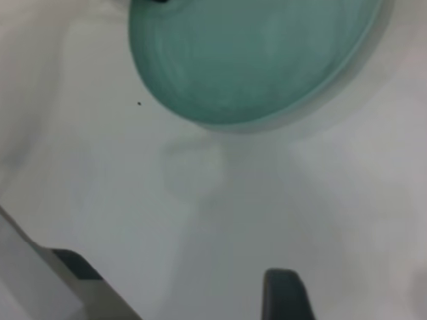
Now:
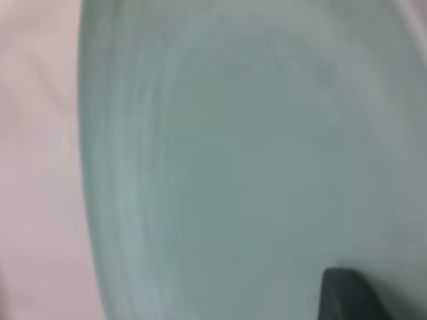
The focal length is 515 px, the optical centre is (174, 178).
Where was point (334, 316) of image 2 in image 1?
on the gripper
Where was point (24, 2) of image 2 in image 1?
[25, 34]
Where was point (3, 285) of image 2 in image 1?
[144, 319]
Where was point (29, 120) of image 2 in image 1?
[87, 144]
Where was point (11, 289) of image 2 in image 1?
[154, 319]
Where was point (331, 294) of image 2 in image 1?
on the gripper
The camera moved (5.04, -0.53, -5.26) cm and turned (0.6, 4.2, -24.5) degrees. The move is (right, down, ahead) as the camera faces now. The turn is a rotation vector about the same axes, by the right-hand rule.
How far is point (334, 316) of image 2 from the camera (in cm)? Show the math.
Same point in image 1: it moves with the camera, so can't triangulate
Depth by eye ≈ 11.2 cm
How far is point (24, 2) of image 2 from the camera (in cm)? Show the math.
Same point in image 1: (25, 34)
Lens distortion: small
With the camera's turn undone = (25, 34) rotated by (-0.6, -4.2, 24.5) degrees = (59, -21)
Parallax in x = 59 - 24 = 35 px
Pixels from centre = 59 - 174 = -115 px
Depth = (focal length × move right - pixels from centre × move ahead) / parallax = (515 × 5.04 - (-115) × (-5.26)) / 35 = (2595.6 - 604.9) / 35 = 1990.7 / 35 = 56.9 cm
